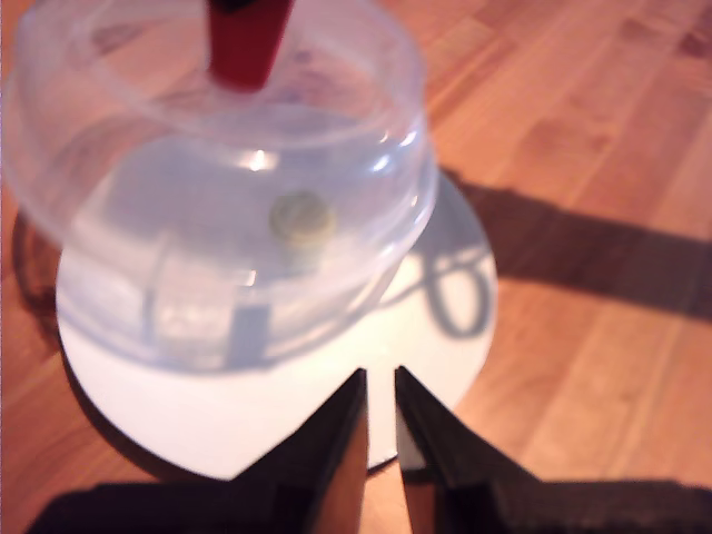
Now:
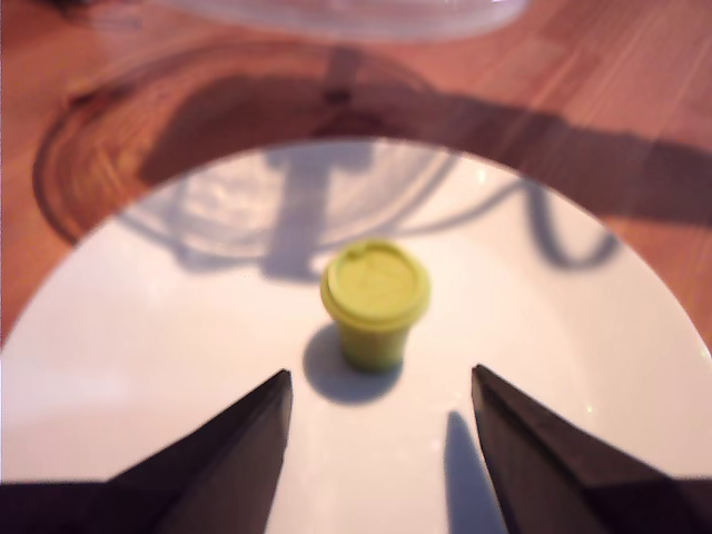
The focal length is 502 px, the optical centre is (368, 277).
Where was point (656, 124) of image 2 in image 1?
[538, 112]
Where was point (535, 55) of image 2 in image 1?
[466, 36]
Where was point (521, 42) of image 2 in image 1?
[458, 22]
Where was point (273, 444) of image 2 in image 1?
on the gripper
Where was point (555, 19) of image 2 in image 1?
[493, 1]
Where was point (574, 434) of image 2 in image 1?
on the gripper
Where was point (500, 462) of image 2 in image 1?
on the gripper
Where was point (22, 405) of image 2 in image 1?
[83, 267]
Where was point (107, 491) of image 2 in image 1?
on the gripper
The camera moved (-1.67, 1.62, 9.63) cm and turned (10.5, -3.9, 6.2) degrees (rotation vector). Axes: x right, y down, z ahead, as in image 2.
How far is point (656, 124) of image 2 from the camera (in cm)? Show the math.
Match in image 1: (538, 112)
Lens distortion: small
Corrected for the turn = (538, 112) rotated by (-10.5, 3.9, -6.2) degrees = (555, 188)
Parallax in x = 555 - 656 = -101 px
Pixels from centre = 555 - 368 = 187 px
Depth = (focal length * move right - pixels from centre * move ahead) / parallax = (502 * (-1.67) - 187 * 9.63) / (-101) = (-838.34 - 1800.81) / (-101) = -2639.15 / (-101) = 26.1 cm
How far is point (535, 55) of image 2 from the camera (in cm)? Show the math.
Match in image 1: (466, 36)
Lens distortion: small
Corrected for the turn = (466, 36) rotated by (-10.5, 3.9, -6.2) degrees = (473, 128)
Parallax in y = 128 - 55 = 73 px
Pixels from centre = 128 - 277 = -149 px
Depth = (focal length * move down - pixels from centre * move ahead) / parallax = (502 * 1.62 - (-149) * 9.63) / 73 = (813.24 - (-1434.87)) / 73 = 2248.11 / 73 = 30.8 cm
